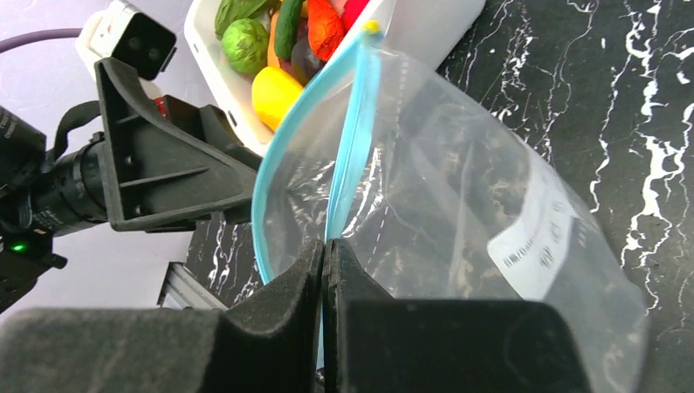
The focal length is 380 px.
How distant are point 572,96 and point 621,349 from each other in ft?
0.700

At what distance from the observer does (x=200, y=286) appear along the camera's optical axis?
2.323ft

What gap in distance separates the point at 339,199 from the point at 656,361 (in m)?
0.274

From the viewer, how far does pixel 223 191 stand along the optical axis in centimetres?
21.3

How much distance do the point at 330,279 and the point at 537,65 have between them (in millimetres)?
361

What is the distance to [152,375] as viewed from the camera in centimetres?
3.0

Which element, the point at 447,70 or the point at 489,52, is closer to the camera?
the point at 489,52

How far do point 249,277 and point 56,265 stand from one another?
13.41 inches

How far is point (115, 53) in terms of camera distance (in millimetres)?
257

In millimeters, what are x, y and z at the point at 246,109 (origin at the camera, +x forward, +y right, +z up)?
(458, -121, 105)

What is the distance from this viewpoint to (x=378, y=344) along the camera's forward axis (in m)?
0.032

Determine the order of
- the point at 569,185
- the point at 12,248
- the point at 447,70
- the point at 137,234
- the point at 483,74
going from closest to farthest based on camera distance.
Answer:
the point at 12,248
the point at 569,185
the point at 483,74
the point at 447,70
the point at 137,234

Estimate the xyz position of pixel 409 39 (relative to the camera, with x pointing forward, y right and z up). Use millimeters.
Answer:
(377, 62, 156)

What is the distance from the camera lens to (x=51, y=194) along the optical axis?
25.8cm

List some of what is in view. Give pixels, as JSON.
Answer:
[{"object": "light-blue zipper", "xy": [351, 155]}]

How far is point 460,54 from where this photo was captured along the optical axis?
43.0 cm

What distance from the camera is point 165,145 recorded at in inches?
8.66

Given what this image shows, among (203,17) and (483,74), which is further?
(203,17)
